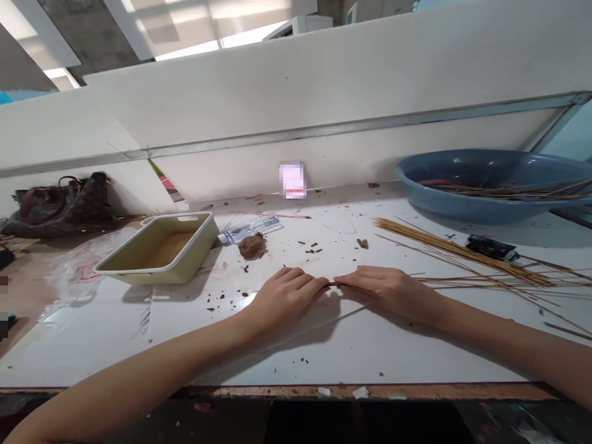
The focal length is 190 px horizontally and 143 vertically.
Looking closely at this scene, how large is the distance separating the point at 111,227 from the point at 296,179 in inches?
29.25

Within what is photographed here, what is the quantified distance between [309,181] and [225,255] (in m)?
0.485

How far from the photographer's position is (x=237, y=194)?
77.6 centimetres

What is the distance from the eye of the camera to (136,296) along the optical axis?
0.405 meters

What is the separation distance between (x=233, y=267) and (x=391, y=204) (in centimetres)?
54.1

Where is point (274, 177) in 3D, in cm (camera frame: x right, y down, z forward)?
(-8.2, -22.3, 70.6)

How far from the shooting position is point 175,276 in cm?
38.4

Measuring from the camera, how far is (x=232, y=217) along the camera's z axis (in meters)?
0.654

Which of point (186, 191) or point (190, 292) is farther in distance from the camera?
point (186, 191)

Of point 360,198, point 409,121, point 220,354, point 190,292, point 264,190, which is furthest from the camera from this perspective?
point 264,190

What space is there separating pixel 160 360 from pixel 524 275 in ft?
2.070

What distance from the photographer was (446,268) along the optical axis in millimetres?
413

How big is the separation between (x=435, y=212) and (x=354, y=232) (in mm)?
251

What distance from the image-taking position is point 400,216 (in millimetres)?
583

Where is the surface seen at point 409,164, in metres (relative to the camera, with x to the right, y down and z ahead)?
(0.338, -0.233, 0.611)

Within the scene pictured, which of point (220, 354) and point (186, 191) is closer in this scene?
point (220, 354)

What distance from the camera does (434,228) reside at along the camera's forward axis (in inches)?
20.57

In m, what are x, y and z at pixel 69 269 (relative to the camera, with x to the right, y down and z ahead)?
(-0.513, 0.144, 0.387)

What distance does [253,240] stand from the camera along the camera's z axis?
18.44 inches

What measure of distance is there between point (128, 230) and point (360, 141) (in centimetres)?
79.2

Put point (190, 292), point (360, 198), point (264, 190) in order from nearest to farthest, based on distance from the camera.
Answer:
point (190, 292) → point (360, 198) → point (264, 190)

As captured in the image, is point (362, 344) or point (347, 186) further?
point (347, 186)

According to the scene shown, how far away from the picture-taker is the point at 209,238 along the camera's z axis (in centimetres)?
48.6
